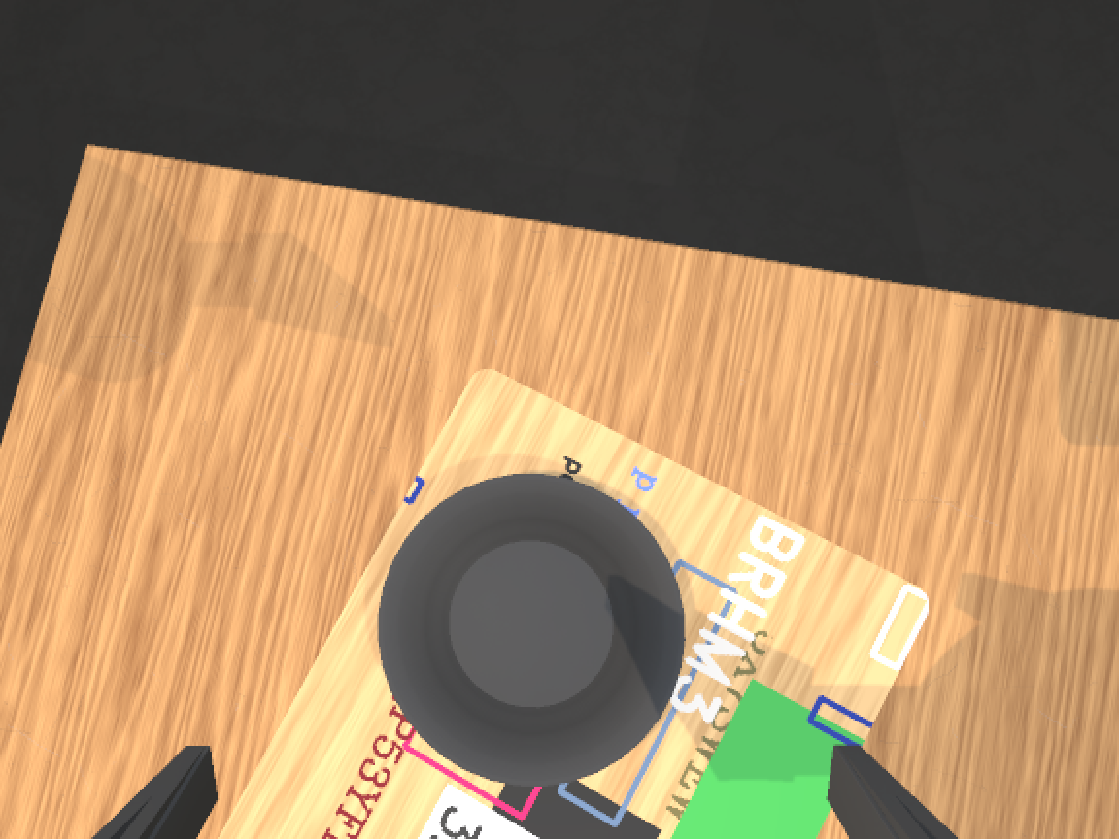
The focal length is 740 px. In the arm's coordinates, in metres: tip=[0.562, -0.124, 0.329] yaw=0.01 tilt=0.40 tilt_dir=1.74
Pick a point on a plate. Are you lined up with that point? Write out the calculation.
Plate: pixel (531, 630)
Spot straight below the gripper: (548, 632)
Offset right in the image ≈ -0.008 m
Offset up in the image ≈ 0.001 m
Image right, in the arm's axes = (cos(yaw), sin(yaw)) = (cos(0.01), sin(0.01)) = (1.000, 0.010)
Image up, in the arm's axes = (-sin(yaw), cos(yaw)) = (-0.010, 1.000)
Move = offset right × image right + offset up × image up = -0.008 × (1.000, 0.010) + 0.001 × (-0.010, 1.000) = (-0.008, 0.001) m
New position = tip + move = (0.562, -0.124) + (-0.008, 0.001) = (0.554, -0.123) m
Length of the move = √((-0.008)² + 0.001²) = 0.008 m
Lined up (within 0.02 m)? 0.008 < 0.02, so yes
